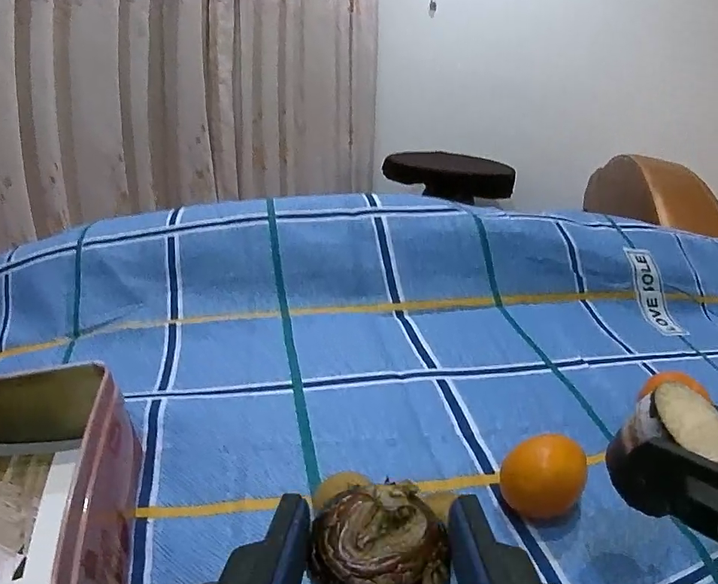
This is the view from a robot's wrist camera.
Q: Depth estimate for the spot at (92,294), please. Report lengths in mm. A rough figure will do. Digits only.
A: 304
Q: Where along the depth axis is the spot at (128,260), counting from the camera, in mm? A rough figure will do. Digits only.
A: 315
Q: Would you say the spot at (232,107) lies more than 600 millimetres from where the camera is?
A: yes
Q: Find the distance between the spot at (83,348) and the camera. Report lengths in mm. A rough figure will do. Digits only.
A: 276
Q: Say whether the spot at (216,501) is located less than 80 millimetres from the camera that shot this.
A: no
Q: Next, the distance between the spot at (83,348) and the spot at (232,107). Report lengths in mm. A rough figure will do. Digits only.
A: 1307
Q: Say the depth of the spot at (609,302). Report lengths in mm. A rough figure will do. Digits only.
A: 345
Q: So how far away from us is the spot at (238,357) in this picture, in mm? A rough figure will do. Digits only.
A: 268
